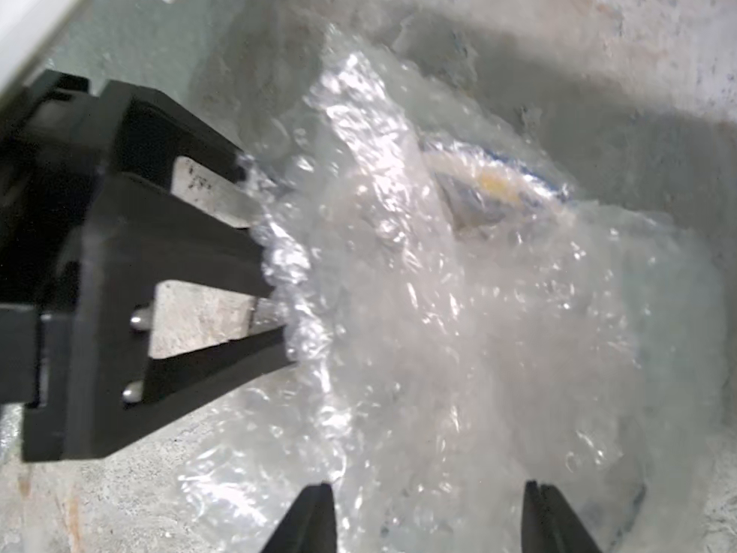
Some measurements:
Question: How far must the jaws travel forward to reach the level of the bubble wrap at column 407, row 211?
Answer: Something like 0.057 m.

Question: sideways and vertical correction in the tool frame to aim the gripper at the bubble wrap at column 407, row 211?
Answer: It's 0.003 m left and 0.032 m up in the gripper's frame.

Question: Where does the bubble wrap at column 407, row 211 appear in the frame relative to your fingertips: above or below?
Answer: In the frame, the bubble wrap at column 407, row 211 is above the fingertips.

